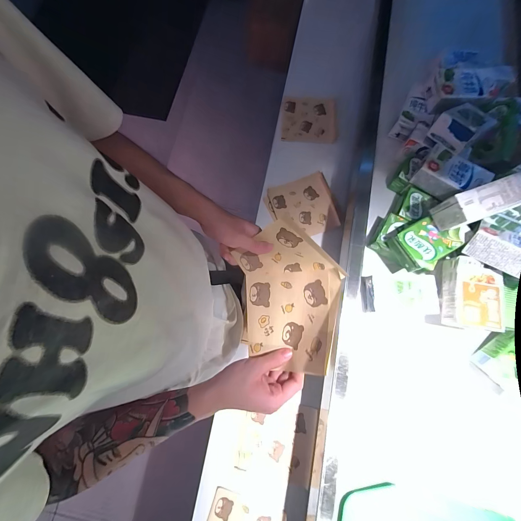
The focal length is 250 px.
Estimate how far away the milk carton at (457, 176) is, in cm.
44.3
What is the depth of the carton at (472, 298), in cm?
39.2
